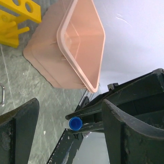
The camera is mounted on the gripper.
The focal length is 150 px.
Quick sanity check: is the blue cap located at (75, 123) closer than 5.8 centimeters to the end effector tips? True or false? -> True.
